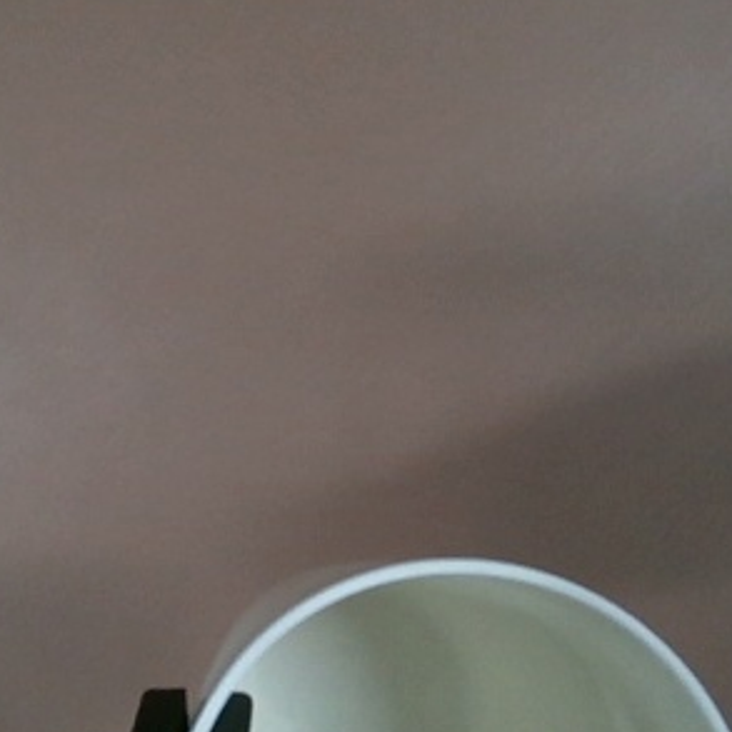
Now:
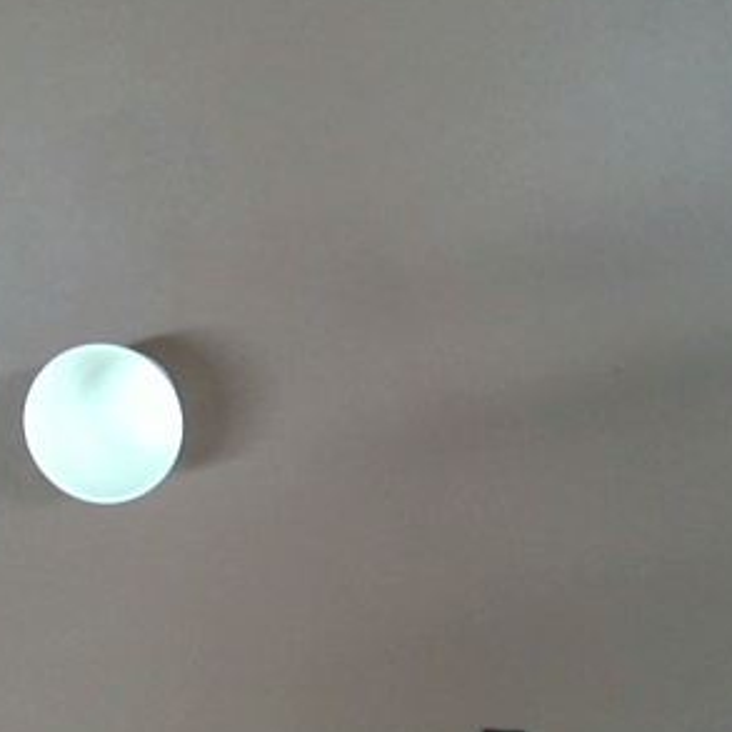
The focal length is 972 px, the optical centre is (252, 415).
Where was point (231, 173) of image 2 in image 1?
[162, 404]
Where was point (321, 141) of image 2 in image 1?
[301, 349]
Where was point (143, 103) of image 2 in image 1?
[22, 302]
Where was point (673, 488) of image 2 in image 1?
out of view
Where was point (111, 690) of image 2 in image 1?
out of view
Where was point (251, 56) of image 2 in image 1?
[186, 224]
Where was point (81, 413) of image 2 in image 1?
out of view
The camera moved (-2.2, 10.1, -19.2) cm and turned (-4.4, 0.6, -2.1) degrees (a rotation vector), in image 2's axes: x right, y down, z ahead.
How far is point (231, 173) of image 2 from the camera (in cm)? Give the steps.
Same point in image 1: (162, 404)
Lens distortion: small
With the camera's turn undone = (162, 404) rotated by (4.4, -0.6, 2.1) degrees = (153, 326)
Disparity in y = 326 - 173 = 153 px
Pixels from centre = 326 - 415 = -89 px
Depth = (focal length * move down - pixels from centre * move ahead) / disparity = (972 * 10.1 - (-89) * (-19.2)) / 153 = (9817.2 - 1708.8) / 153 = 8108.4 / 153 = 53.0 cm
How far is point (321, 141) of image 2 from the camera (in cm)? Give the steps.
Same point in image 1: (301, 349)
Lens distortion: small
With the camera's turn undone = (301, 349) rotated by (4.4, -0.6, 2.1) degrees = (295, 275)
Disparity in y = 275 - 141 = 134 px
Pixels from centre = 275 - 415 = -140 px
Depth = (focal length * move down - pixels from centre * move ahead) / disparity = (972 * 10.1 - (-140) * (-19.2)) / 134 = (9817.2 - 2688) / 134 = 7129.2 / 134 = 53.2 cm
